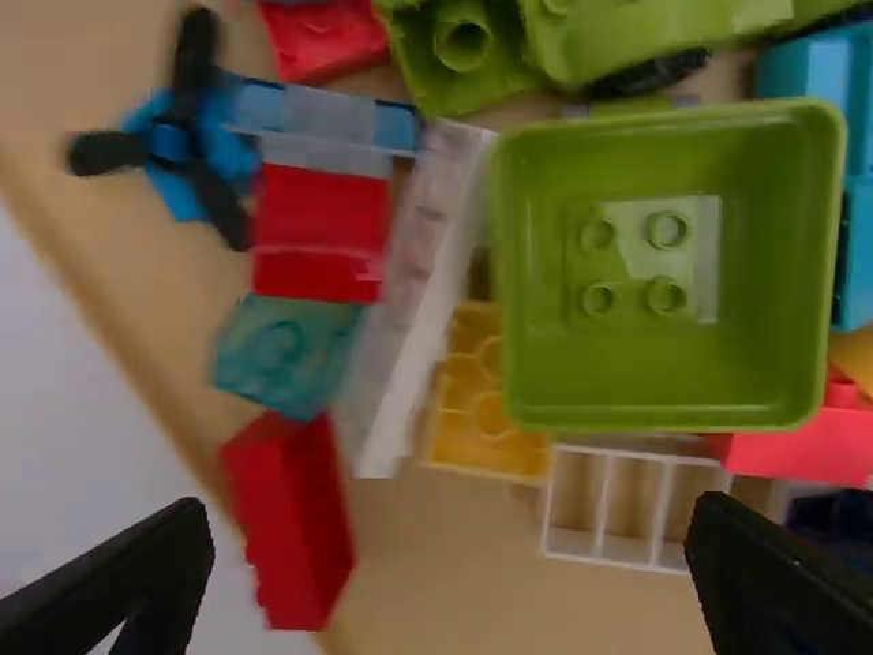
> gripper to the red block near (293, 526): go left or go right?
left
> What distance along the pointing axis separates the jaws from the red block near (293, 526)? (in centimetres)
around 4.6 centimetres
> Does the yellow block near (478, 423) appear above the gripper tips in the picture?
yes
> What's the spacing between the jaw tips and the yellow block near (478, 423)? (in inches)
around 1.9 inches
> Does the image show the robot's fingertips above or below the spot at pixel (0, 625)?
above
